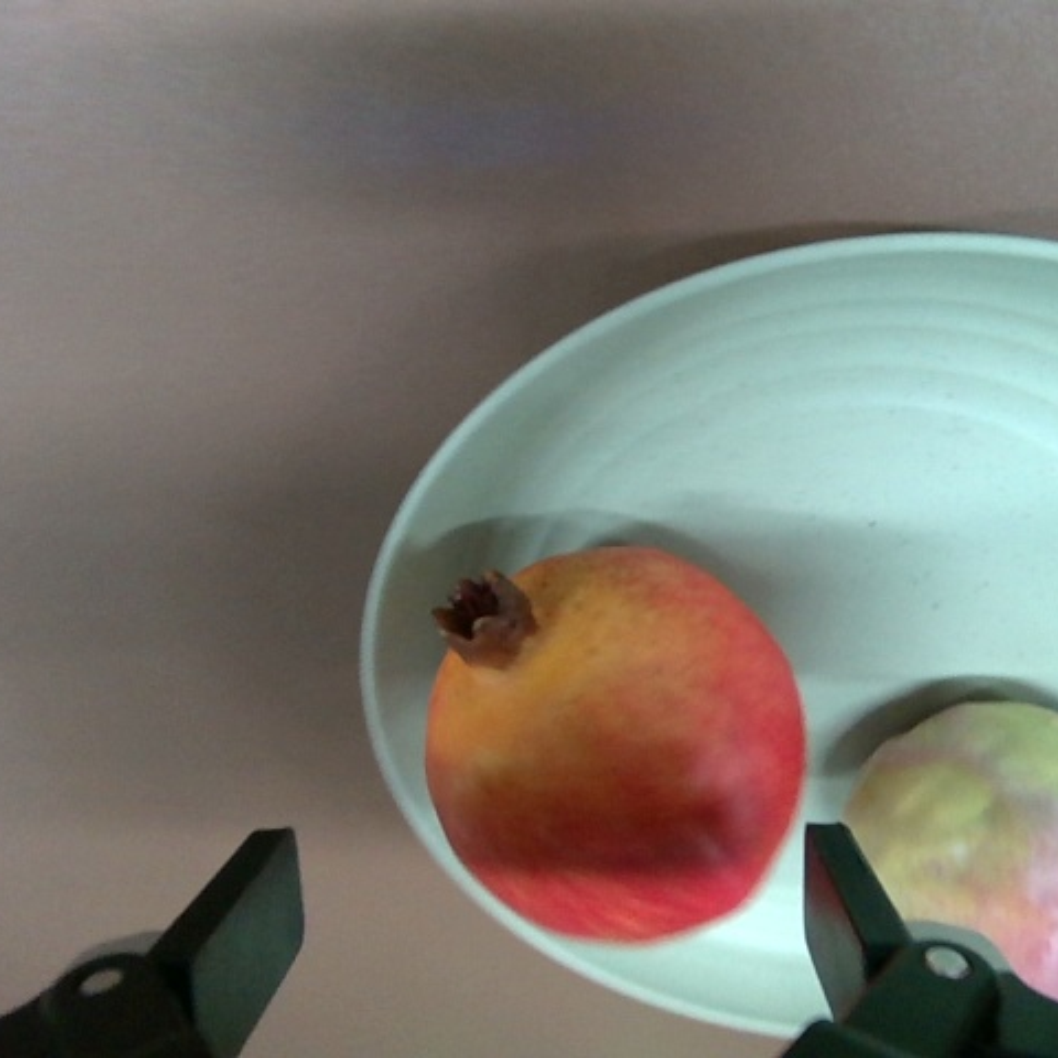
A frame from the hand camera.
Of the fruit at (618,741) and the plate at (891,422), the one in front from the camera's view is the fruit.
